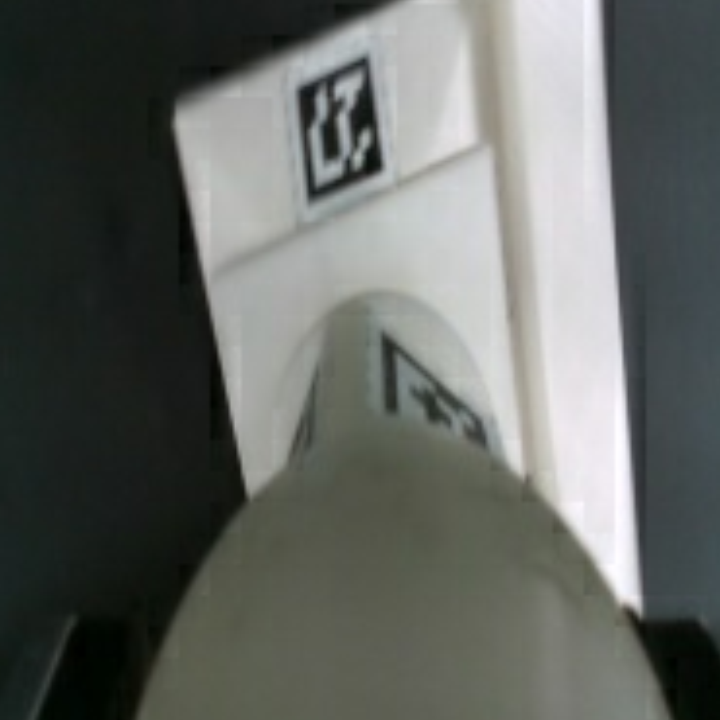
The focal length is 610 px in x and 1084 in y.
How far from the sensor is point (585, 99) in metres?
0.146

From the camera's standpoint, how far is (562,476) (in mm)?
165

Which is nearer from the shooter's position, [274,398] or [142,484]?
[274,398]

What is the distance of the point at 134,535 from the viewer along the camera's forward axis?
0.190 metres

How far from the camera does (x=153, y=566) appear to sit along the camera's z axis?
0.631 ft

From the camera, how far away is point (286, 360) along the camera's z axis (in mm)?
121

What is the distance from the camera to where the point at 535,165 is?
14.8cm

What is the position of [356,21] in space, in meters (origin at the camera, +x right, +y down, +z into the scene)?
(-0.001, -0.052, 0.166)

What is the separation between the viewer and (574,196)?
0.493ft

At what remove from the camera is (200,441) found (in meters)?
0.186

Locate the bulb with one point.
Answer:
[387, 554]

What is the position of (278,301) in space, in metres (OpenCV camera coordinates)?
(-0.016, -0.006, 0.119)

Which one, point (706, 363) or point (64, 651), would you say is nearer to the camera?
point (64, 651)

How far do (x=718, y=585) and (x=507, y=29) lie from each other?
0.138m

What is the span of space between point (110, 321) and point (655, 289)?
0.162 meters

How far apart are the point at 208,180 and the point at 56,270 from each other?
5.0 cm

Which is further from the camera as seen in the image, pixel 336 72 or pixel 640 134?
pixel 640 134

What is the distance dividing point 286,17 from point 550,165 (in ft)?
0.239
